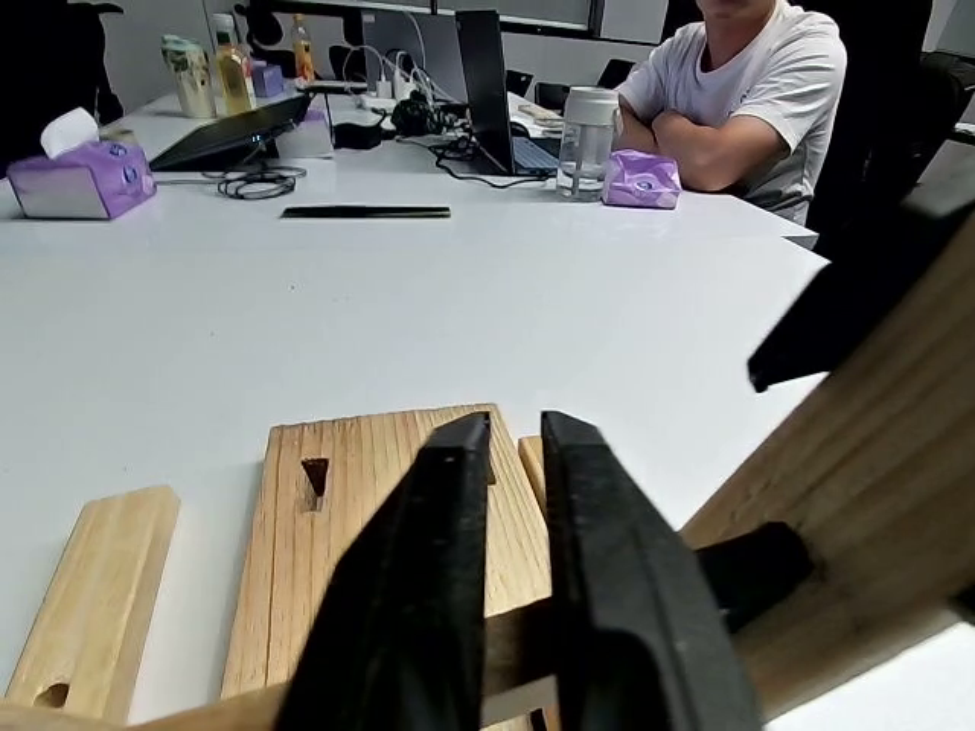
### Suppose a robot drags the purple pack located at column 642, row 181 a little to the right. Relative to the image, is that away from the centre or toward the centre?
Away from the centre.

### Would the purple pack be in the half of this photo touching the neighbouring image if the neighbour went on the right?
Yes.

